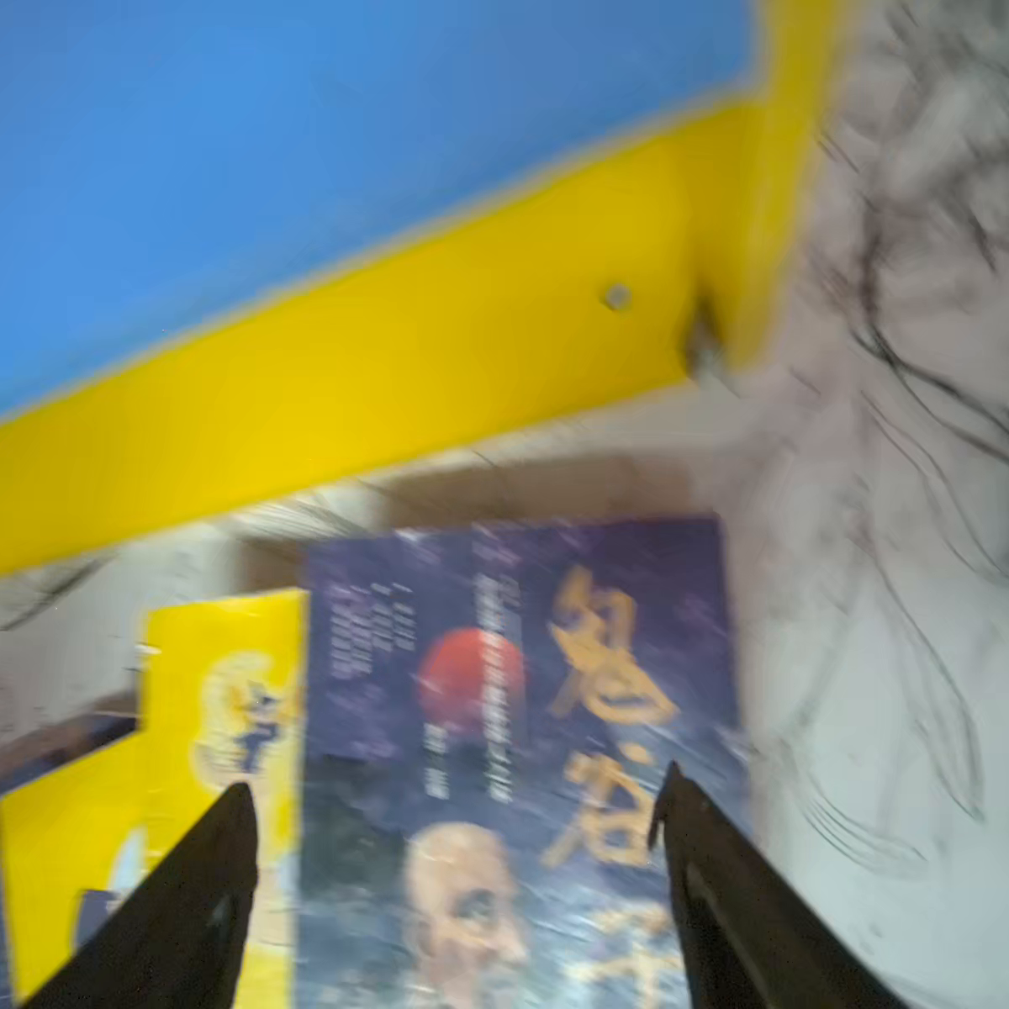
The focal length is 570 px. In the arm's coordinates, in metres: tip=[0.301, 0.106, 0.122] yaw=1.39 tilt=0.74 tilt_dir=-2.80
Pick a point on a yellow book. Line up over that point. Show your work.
Yellow book: at (221, 688)
Spot straight below the gripper: (573, 708)
Offset right in the image ≈ -0.137 m
Offset up in the image ≈ -0.002 m
Image right, in the arm's axes = (cos(yaw), sin(yaw)) = (cos(1.39), sin(1.39)) = (0.180, 0.984)
Image up, in the arm's axes = (-sin(yaw), cos(yaw)) = (-0.984, 0.180)
Move = offset right · image right + offset up · image up = -0.137 · (0.180, 0.984) + (-0.002) · (-0.984, 0.180) = (-0.023, -0.135) m
Target = tip + move = (0.301, 0.106) + (-0.023, -0.135) = (0.278, -0.029) m
Length of the move = √((-0.023)² + (-0.135)²) = 0.137 m
Lined up already (within 0.02 m)? 0.137 ≥ 0.02, so no
